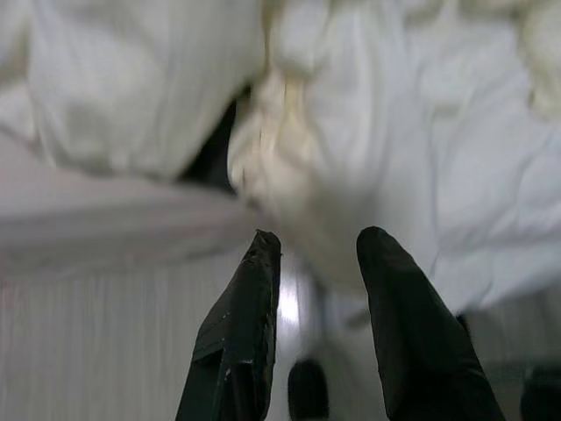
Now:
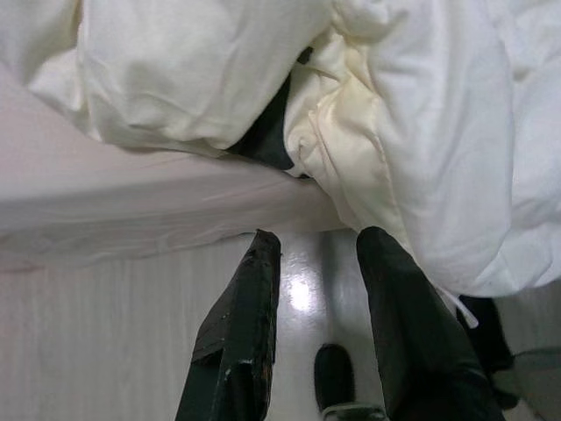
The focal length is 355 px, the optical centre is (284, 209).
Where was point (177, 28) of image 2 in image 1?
[108, 74]
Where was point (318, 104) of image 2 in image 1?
[261, 136]
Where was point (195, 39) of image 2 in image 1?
[126, 84]
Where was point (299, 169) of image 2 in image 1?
[245, 197]
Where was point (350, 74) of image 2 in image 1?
[288, 110]
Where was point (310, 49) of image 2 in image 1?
[249, 87]
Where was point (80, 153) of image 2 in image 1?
[37, 177]
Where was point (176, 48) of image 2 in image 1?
[109, 91]
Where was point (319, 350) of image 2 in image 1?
[293, 366]
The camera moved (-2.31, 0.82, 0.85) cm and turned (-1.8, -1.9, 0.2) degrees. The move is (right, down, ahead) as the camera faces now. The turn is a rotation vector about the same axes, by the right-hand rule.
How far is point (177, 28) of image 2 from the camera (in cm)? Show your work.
Match in image 1: (108, 74)
Lens distortion: small
Without the rotation = (108, 74) rotated by (1.8, 1.9, -0.2) degrees = (120, 64)
Disparity in x = 120 - 177 = -57 px
Pixels from centre = 120 - 284 = -164 px
Depth = (focal length × move right - pixels from centre × move ahead) / disparity = (355 × (-2.31) - (-164) × 0.85) / (-57) = (-820.05 - (-139.4)) / (-57) = -680.65 / (-57) = 11.9 cm
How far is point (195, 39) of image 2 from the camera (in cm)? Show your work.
Match in image 1: (126, 84)
Lens distortion: small
Without the rotation = (126, 84) rotated by (1.8, 1.9, -0.2) degrees = (138, 74)
Disparity in x = 138 - 195 = -57 px
Pixels from centre = 138 - 284 = -146 px
Depth = (focal length × move right - pixels from centre × move ahead) / disparity = (355 × (-2.31) - (-146) × 0.85) / (-57) = (-820.05 - (-124.1)) / (-57) = -695.95 / (-57) = 12.2 cm
